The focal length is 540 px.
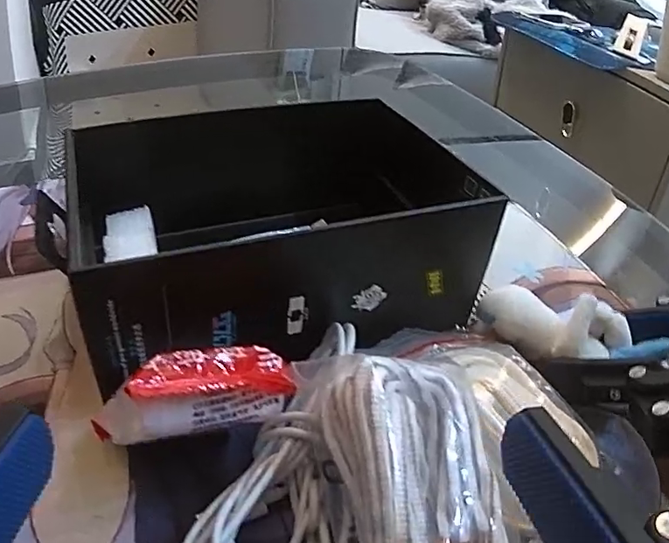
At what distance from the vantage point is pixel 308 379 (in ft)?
0.593

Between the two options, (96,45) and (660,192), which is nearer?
(660,192)

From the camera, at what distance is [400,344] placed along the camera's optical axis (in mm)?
233

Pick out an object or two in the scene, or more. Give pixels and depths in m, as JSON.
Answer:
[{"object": "red packet", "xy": [209, 392], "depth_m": 0.151}]

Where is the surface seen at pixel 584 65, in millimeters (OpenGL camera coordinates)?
(417, 330, -767)

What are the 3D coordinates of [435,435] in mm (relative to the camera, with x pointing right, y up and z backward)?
(31, -48, -153)

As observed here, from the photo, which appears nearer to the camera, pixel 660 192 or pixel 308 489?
pixel 308 489

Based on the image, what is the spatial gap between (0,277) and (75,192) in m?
0.101

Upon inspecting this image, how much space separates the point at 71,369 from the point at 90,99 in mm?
391

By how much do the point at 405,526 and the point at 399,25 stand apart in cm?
133.5

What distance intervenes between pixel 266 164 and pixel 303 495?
0.189m

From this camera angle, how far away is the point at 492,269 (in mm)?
310

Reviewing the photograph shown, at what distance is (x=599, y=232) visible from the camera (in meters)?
0.369

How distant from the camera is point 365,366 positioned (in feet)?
0.517

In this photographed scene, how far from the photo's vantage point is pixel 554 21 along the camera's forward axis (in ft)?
3.009

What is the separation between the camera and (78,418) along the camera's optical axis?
196mm

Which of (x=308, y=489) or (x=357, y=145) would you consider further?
(x=357, y=145)

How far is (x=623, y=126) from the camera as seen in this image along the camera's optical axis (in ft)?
2.402
